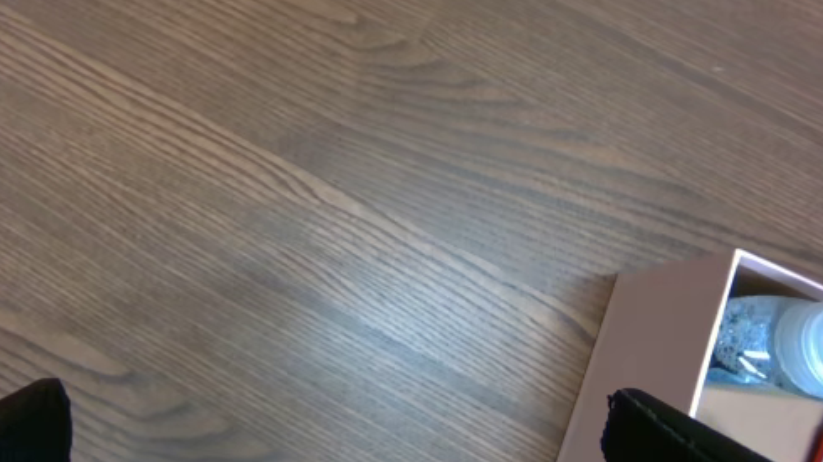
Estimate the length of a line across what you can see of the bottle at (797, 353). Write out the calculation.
Physical span ≈ 4.1 cm
Opposite edges: (791, 391), (806, 301)
Span in pixels = √((806 − 791)² + (391 − 301)²) = 91 px
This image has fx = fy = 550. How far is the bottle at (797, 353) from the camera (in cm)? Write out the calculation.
Distance = focal length × physical span ÷ span in pixels = 550 × 4.1 ÷ 91 = 24.8 cm
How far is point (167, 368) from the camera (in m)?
0.330
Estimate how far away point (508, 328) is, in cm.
35.3
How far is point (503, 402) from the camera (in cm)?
34.3
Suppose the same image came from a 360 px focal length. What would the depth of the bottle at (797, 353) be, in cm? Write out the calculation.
Distance = focal length × physical span ÷ span in pixels = 360 × 4.1 ÷ 91 = 16.2 cm
